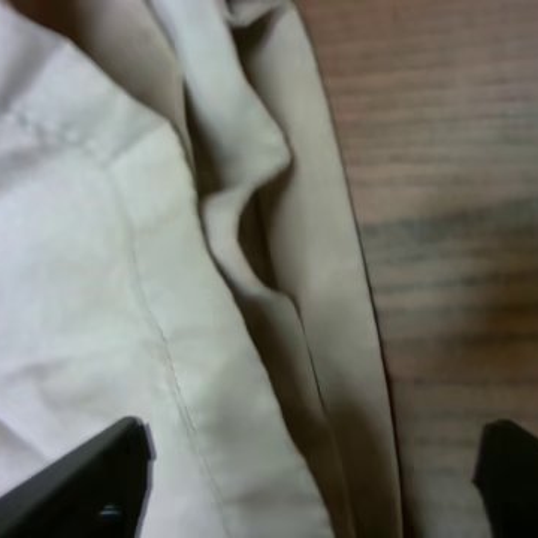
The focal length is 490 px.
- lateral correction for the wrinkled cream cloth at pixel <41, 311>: left
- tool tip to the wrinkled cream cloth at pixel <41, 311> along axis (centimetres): 7.7
